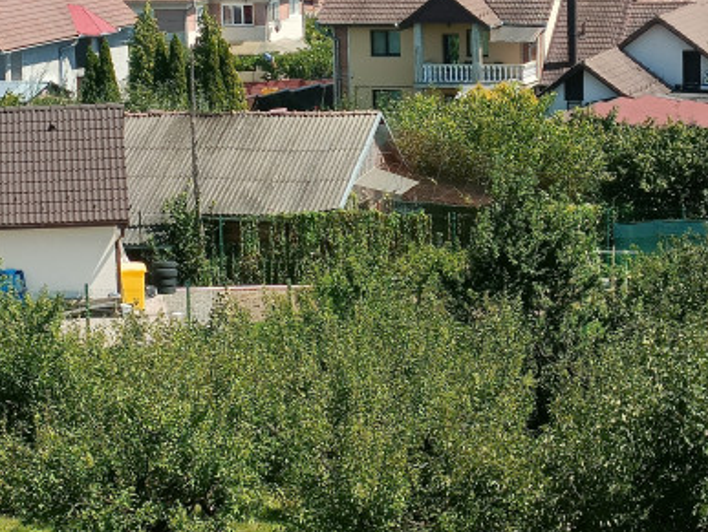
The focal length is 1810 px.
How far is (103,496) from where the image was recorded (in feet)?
57.8

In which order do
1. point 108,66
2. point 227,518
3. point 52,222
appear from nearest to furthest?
1. point 227,518
2. point 52,222
3. point 108,66

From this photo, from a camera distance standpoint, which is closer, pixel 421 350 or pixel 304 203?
pixel 421 350

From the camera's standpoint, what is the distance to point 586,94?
51.0m

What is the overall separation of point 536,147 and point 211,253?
7032 mm

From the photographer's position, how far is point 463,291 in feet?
82.6

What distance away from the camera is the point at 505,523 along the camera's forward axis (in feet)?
55.6

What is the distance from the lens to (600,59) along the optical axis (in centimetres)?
5129

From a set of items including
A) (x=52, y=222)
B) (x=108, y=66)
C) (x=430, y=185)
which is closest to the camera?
(x=52, y=222)

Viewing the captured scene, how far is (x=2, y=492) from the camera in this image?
18.8 metres

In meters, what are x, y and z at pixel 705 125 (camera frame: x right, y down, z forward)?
(7.97, -3.20, 40.93)

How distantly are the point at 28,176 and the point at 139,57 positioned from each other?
55.2 ft

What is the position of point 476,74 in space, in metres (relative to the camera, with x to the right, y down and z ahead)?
(3.50, -5.49, 51.53)

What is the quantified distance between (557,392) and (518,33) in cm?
3250

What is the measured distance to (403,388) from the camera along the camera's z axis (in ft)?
62.9

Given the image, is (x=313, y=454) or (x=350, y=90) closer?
(x=313, y=454)

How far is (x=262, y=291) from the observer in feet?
104

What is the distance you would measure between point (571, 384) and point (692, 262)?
539cm

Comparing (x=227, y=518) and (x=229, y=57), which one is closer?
(x=227, y=518)

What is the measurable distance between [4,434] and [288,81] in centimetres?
4635

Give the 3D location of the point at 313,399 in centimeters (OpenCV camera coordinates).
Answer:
(-43, 144, 1957)

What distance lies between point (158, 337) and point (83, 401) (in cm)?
210

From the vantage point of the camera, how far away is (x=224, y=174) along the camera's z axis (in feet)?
119
